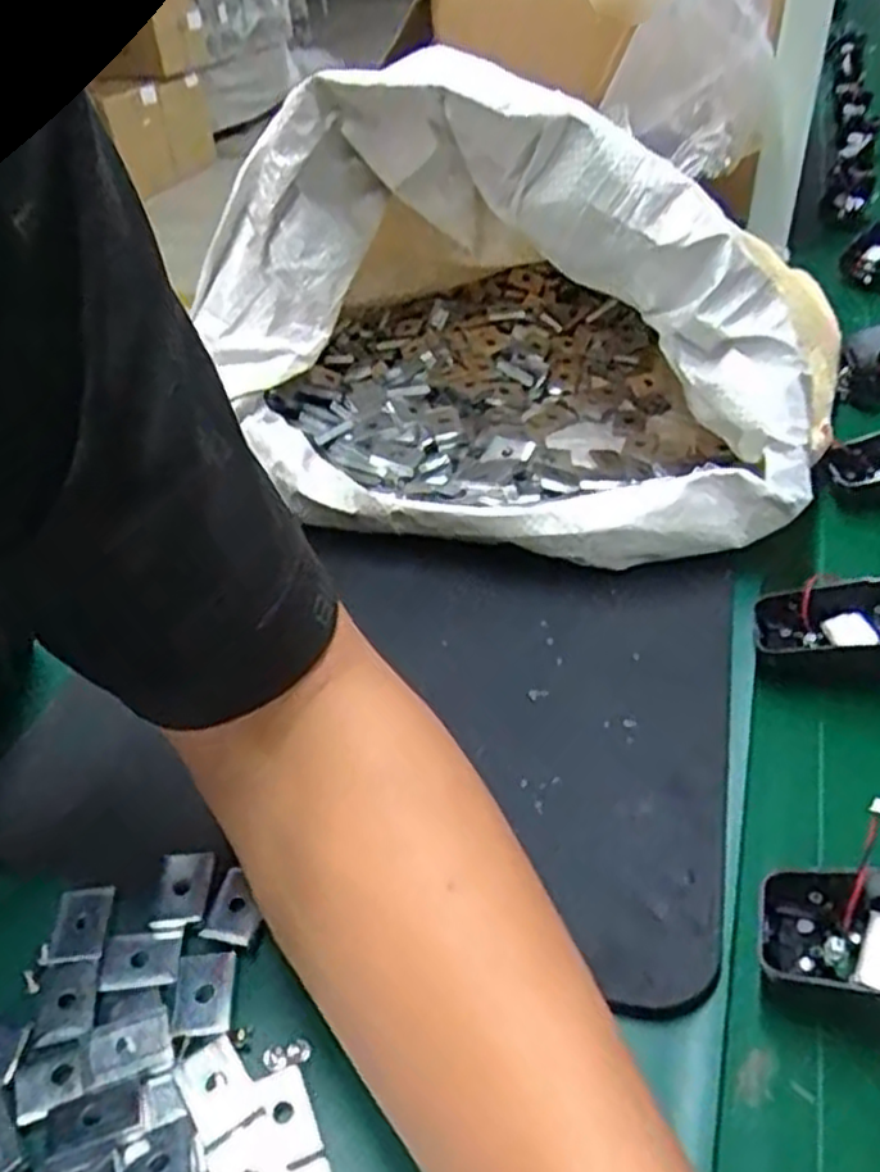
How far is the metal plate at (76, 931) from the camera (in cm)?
32.8
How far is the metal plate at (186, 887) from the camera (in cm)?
33.4
